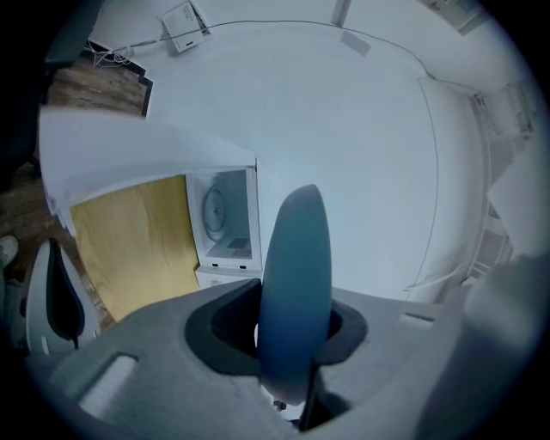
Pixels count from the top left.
Q1. Check if pixel (234,132) is closer to camera than pixel (235,300).
[A] No [B] Yes
A1. [A] No

Q2. Check if pixel (368,141) is closer to camera than pixel (302,228).
[A] Yes [B] No
A2. [B] No

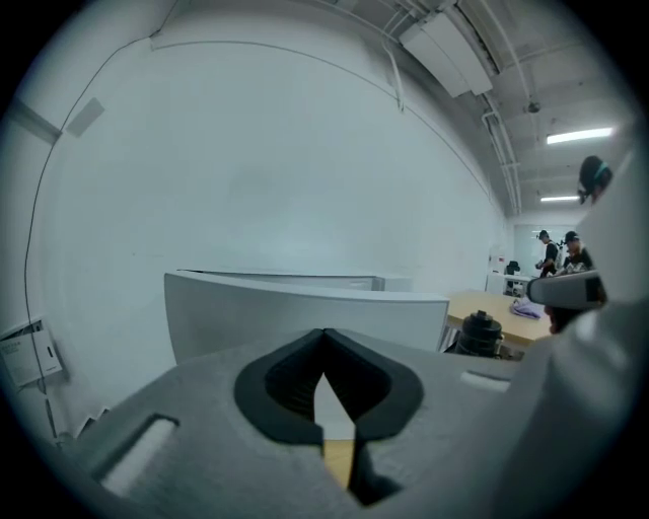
Q3. Check if pixel (460,278) is closer to camera than pixel (360,258).
[A] No [B] Yes
A3. [A] No

Q4. Check if pixel (453,249) is closer to camera than pixel (227,171).
[A] Yes [B] No
A4. [B] No

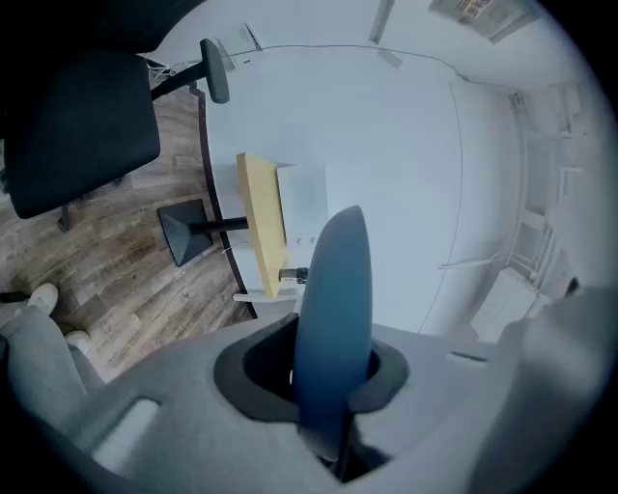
Q5. Check if pixel (230,241) is closer to camera than pixel (241,288).
[A] Yes [B] No
A5. [A] Yes

Q6. Check if pixel (256,250) is closer to camera than pixel (439,271).
[A] Yes [B] No
A6. [A] Yes

